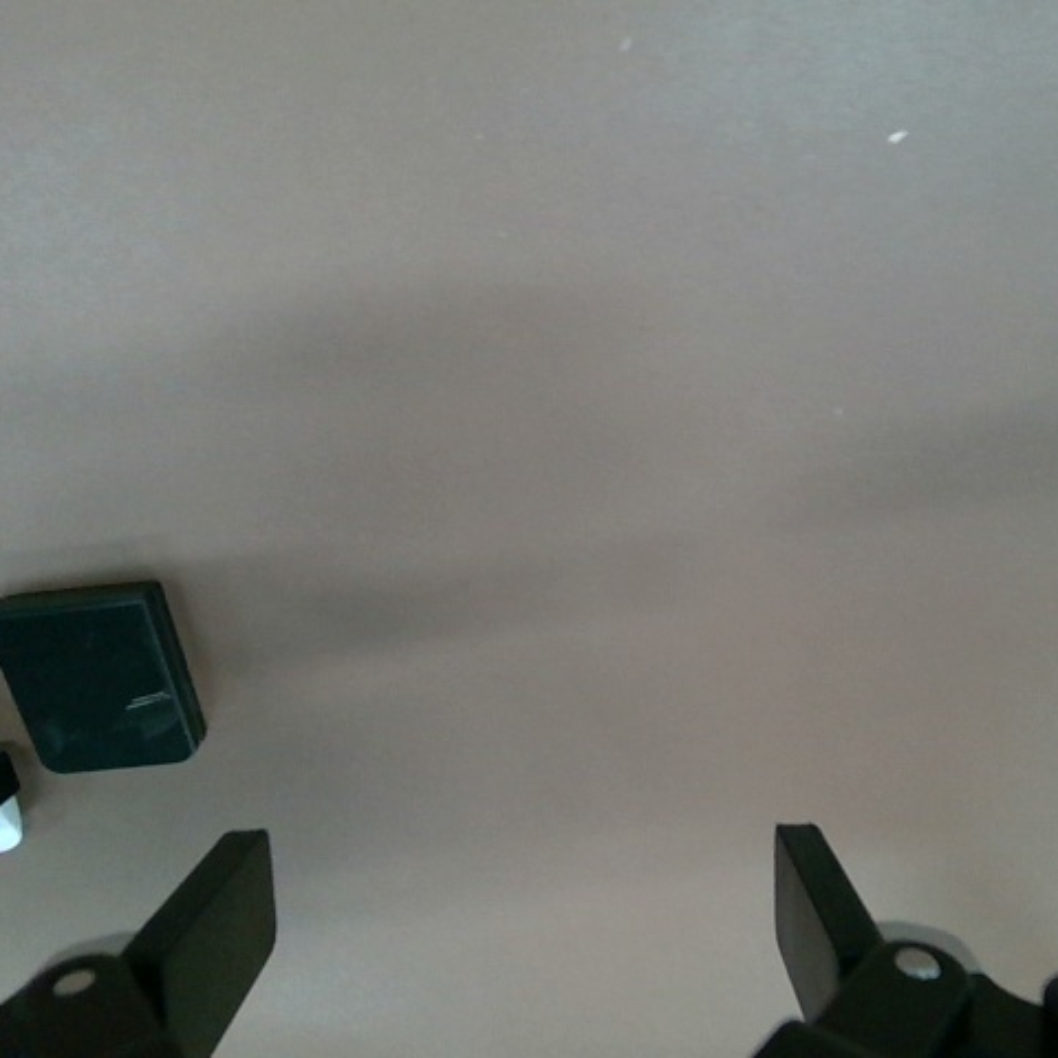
1. How broad is the phone? Give it in centimetres. Tell me briefly.
The phone is approximately 7.6 centimetres in width.
